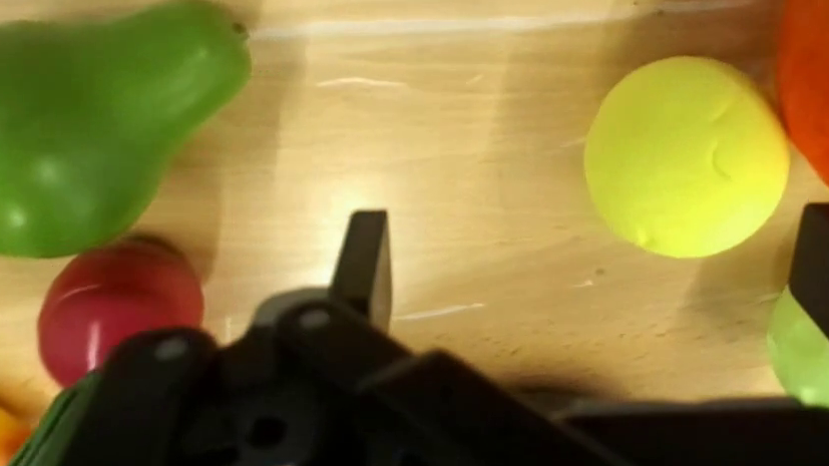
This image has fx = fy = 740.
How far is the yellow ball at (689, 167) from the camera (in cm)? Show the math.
True size: about 5.9 cm
Edges: (624, 76), (742, 241)
Apparent size = sqrt((742 - 624)^2 + (241 - 76)^2) = 203 px
Distance from the camera = focal length * true size / apparent size = 740 * 5.9 / 203 = 21.5 cm
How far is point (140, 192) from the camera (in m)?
0.21
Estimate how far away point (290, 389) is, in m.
0.10
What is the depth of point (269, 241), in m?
0.27
